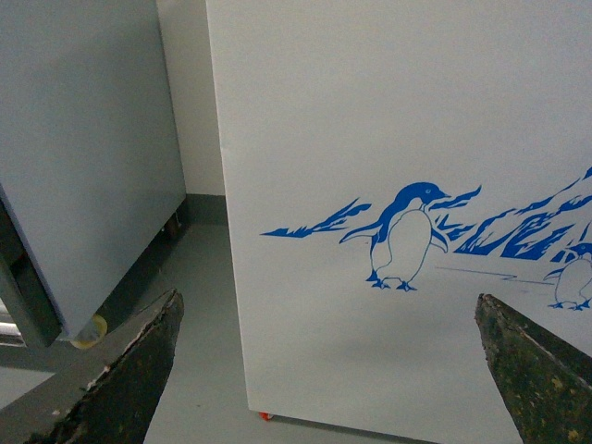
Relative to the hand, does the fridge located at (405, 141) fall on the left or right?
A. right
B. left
A. right
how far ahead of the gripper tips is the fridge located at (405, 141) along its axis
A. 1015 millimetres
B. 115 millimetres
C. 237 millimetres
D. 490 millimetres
C. 237 millimetres
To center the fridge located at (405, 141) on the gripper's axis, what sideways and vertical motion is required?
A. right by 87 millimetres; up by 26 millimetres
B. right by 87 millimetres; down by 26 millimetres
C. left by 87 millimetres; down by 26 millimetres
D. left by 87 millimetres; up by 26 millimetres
B. right by 87 millimetres; down by 26 millimetres
